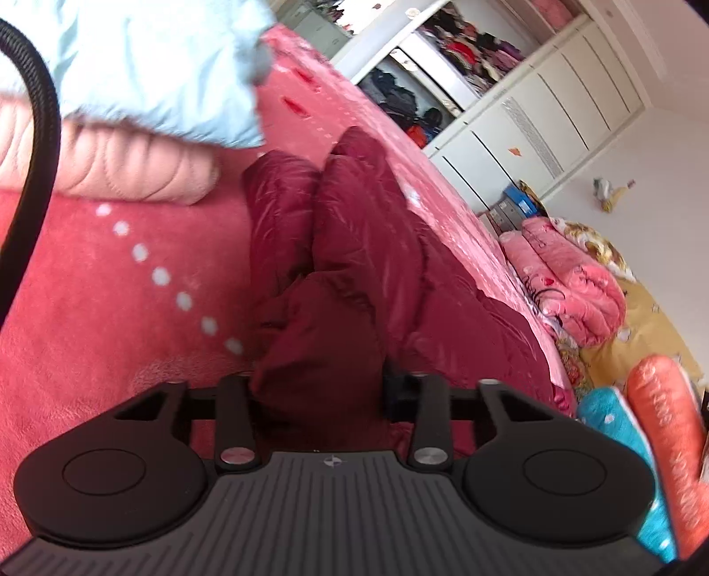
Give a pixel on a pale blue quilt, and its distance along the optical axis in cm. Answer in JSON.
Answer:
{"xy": [146, 66], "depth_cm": 10.5}

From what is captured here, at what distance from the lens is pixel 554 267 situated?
1.029 m

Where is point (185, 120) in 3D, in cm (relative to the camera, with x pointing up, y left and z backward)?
(7.1, 6.7, -12.2)

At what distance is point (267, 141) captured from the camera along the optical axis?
312 mm

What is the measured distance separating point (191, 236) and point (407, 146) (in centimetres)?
101.1

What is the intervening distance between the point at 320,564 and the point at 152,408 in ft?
0.218

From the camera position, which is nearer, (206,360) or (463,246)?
(206,360)

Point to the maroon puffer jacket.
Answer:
(336, 275)

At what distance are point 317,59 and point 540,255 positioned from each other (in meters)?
1.138

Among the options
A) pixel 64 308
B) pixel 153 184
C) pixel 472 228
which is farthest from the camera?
pixel 472 228

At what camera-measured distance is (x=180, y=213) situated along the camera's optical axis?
0.182 meters

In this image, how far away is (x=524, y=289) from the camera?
43.89 inches

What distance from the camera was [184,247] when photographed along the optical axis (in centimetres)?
17.1

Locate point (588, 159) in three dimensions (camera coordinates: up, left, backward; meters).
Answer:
(0.914, -1.882, -1.814)

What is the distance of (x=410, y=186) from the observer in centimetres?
63.2

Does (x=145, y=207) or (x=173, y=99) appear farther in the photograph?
(x=145, y=207)

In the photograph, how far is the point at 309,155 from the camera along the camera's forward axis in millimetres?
366

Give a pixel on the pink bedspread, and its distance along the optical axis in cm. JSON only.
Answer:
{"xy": [111, 301], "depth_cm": 12.3}

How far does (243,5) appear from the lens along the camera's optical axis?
160 millimetres

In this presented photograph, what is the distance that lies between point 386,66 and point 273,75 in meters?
1.944
